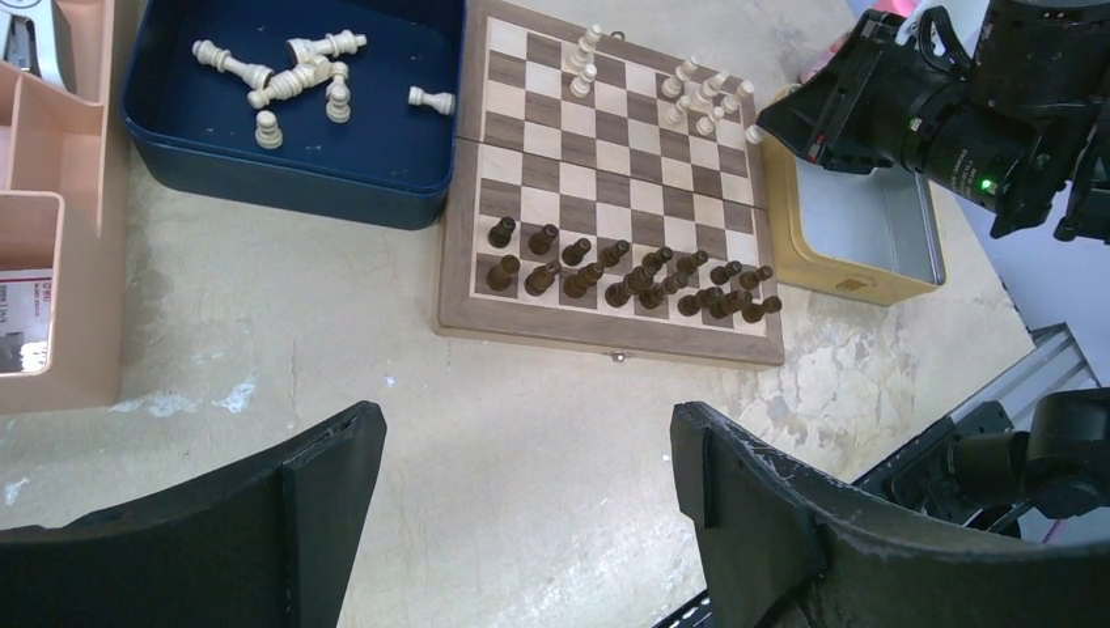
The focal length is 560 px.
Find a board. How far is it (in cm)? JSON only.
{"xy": [580, 164], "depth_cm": 44.7}
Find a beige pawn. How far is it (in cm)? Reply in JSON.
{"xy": [214, 58], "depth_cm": 37.1}
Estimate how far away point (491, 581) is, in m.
0.36
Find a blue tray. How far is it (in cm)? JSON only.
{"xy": [364, 149], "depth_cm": 40.6}
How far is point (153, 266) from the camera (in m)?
0.34
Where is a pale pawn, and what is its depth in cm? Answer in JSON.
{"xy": [683, 72], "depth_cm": 51.2}
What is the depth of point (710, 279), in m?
0.47
